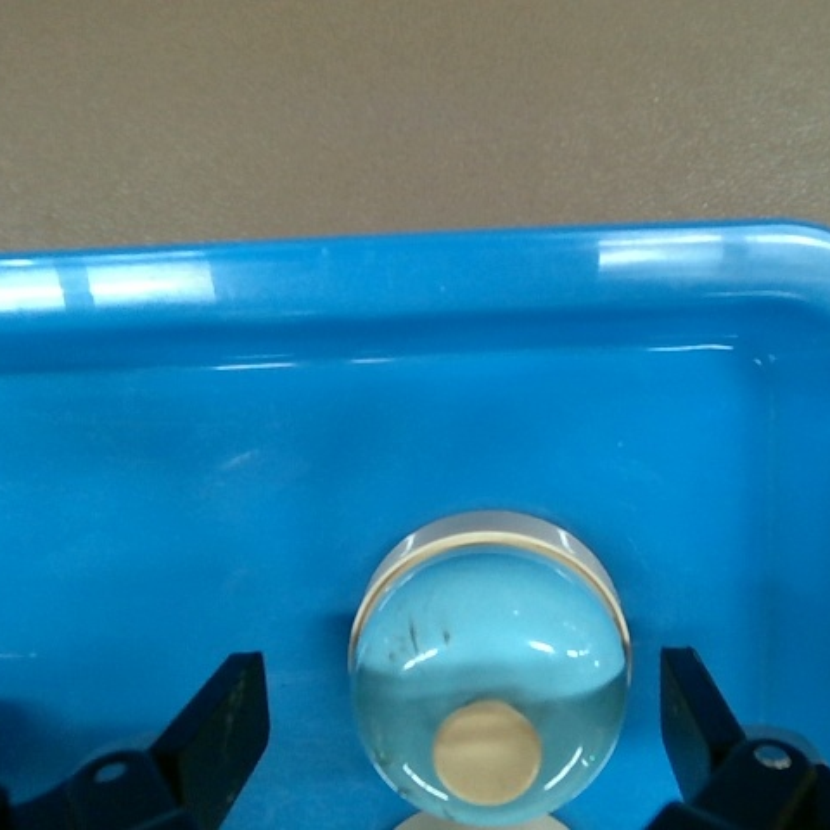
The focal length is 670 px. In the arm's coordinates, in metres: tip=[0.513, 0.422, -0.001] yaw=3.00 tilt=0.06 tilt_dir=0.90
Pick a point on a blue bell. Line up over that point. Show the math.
Blue bell: at (486, 678)
Where the gripper would land: (463, 661)
Offset right in the picture ≈ 0.009 m
Offset up in the picture ≈ 0.017 m (measured in the arm's xy plane; from this camera angle, the point appears below the landing spot)
Picture right, in the arm's axes = (cos(yaw), sin(yaw)) = (cos(3.00), sin(3.00)) = (-0.990, 0.141)
Picture up, in the arm's axes = (-sin(yaw), cos(yaw)) = (-0.141, -0.990)
Move = offset right · picture right + offset up · picture up = 0.009 · (-0.990, 0.141) + 0.017 · (-0.141, -0.990) = (-0.011, -0.016) m
Target = tip + move = (0.513, 0.422) + (-0.011, -0.016) = (0.502, 0.406) m
Distance to move = √((-0.011)² + (-0.016)²) = 0.019 m
Lined up before moving (within 0.02 m)? 0.019 < 0.02, so yes
